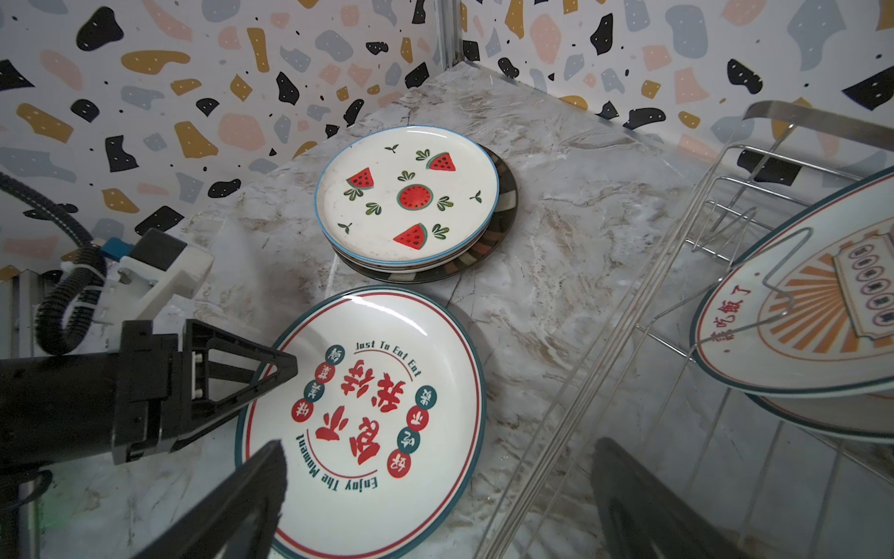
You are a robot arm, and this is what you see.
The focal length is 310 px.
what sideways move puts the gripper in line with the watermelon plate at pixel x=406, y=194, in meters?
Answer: Left 0.042 meters.
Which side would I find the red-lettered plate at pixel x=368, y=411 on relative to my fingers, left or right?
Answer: Left.
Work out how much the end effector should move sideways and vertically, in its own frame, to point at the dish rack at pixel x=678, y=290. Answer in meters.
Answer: Right 0.225 meters, down 0.056 meters.
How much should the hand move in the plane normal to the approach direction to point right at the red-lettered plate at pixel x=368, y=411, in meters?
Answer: Left 0.062 meters, down 0.123 meters.
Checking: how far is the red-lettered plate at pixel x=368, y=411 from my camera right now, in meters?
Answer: ~0.263 meters.
